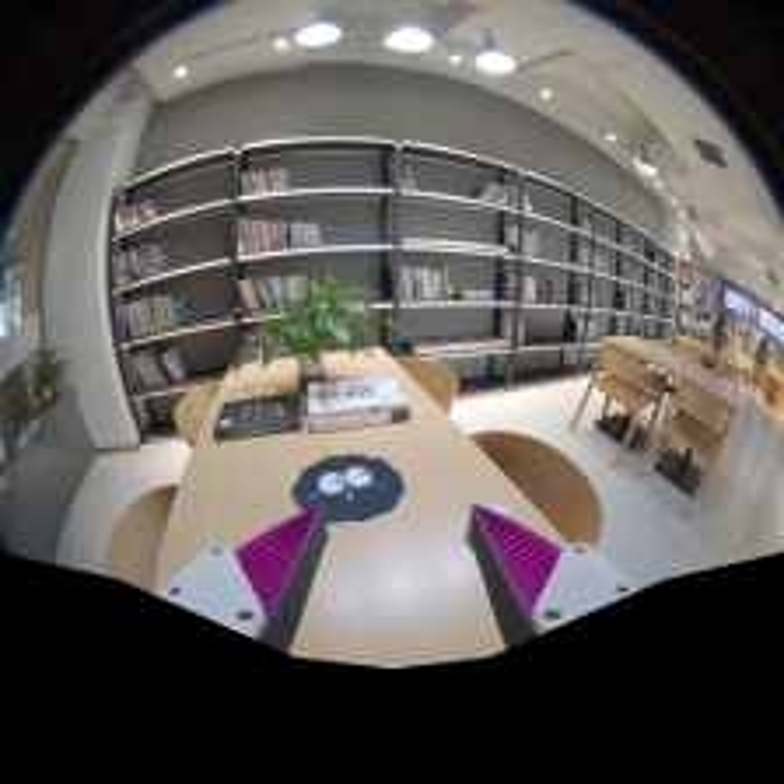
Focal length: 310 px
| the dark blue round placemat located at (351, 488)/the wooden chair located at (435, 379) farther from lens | The wooden chair |
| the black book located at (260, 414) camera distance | 78.5cm |
